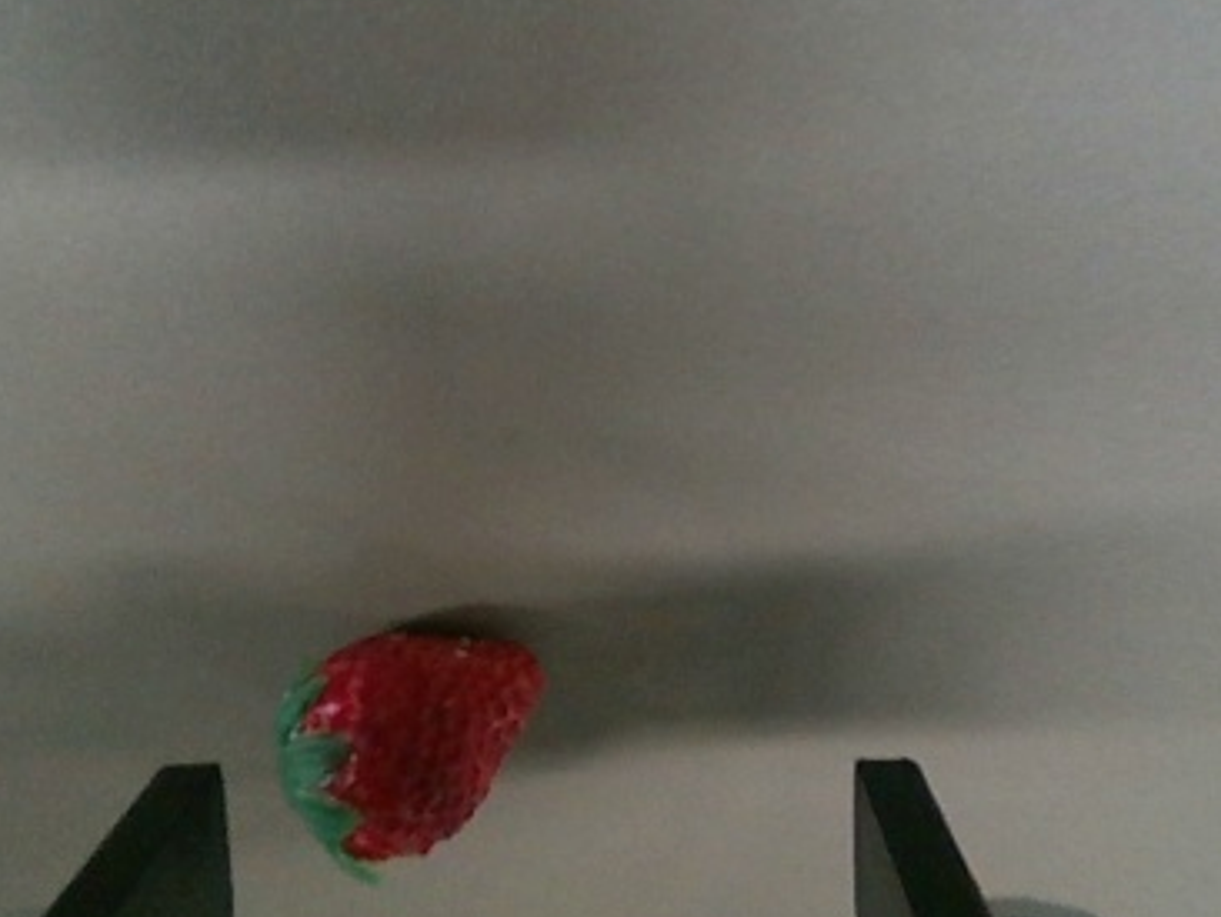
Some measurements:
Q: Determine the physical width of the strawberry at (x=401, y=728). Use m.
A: around 0.037 metres
